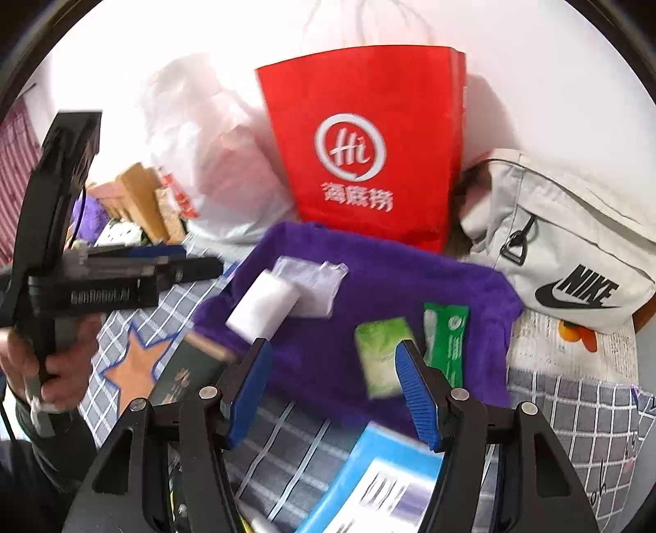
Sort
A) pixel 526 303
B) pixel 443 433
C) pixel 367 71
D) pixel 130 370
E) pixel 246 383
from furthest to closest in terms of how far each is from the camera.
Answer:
1. pixel 130 370
2. pixel 526 303
3. pixel 367 71
4. pixel 246 383
5. pixel 443 433

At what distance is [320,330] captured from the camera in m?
0.287

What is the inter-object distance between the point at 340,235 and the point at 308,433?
249 millimetres

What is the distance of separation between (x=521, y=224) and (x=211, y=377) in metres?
0.360

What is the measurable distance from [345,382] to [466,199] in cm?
26.7

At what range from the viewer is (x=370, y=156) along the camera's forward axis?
0.827 feet

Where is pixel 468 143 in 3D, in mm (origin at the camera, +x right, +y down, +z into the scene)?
(190, -191, 281)

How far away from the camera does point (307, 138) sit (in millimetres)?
272

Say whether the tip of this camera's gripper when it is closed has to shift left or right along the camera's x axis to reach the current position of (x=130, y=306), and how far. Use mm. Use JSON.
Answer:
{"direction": "left", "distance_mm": 100}

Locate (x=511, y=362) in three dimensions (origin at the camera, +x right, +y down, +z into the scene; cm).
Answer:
(20.2, 9.4, 22.3)

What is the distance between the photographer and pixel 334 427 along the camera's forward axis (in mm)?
218

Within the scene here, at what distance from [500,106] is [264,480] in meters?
0.517

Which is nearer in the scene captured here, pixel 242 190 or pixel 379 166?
pixel 379 166

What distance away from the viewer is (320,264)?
0.348 metres

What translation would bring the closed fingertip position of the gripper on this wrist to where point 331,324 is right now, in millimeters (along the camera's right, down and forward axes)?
(-4, 17, 161)

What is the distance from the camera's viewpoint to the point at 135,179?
2.067 feet

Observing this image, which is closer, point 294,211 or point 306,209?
point 306,209

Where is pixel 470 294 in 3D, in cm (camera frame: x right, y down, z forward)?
(16.6, 1.8, 27.4)

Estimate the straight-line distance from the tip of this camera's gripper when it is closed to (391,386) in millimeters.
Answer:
114

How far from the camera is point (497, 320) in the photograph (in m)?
0.229

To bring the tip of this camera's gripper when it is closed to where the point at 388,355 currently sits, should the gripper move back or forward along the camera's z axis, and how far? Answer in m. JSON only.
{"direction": "forward", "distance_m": 0.099}

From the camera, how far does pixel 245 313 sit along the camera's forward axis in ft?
0.907

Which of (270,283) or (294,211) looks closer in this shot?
(270,283)

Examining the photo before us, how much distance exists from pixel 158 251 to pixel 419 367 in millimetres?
215

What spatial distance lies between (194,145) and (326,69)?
0.627ft

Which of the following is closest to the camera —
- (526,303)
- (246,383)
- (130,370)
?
(246,383)

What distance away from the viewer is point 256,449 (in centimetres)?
20.9
